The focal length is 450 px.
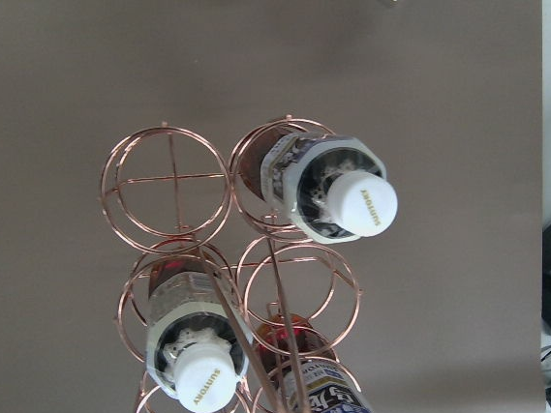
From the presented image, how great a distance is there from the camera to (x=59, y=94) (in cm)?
45.6

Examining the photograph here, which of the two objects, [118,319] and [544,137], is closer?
[118,319]

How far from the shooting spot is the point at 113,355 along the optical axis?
0.480 metres

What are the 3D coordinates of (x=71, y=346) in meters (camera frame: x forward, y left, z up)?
(0.476, 0.220, -0.151)

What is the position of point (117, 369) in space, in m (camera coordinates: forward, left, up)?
(0.482, 0.171, -0.178)

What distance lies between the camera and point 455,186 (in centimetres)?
48.8

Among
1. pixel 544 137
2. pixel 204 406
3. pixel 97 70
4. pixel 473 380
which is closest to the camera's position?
pixel 204 406

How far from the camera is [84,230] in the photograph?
0.468 meters

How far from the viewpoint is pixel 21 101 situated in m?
0.454

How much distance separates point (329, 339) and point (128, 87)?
342mm

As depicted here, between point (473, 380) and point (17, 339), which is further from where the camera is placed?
point (473, 380)

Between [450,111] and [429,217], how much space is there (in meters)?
0.113

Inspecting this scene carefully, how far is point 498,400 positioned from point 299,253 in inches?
11.27

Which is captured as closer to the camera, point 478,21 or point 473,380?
point 478,21

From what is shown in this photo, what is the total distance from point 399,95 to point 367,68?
0.144ft

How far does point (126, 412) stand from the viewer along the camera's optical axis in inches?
19.15

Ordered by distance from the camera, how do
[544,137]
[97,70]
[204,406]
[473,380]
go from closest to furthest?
[204,406]
[97,70]
[473,380]
[544,137]

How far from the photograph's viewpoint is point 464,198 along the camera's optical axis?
1.606ft

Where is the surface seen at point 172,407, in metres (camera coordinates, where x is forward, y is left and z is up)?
(0.489, 0.113, -0.222)

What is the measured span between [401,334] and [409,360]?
0.032 metres

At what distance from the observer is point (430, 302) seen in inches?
19.54

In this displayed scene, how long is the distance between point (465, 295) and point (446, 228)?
78mm

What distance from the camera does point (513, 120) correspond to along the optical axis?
1.597ft
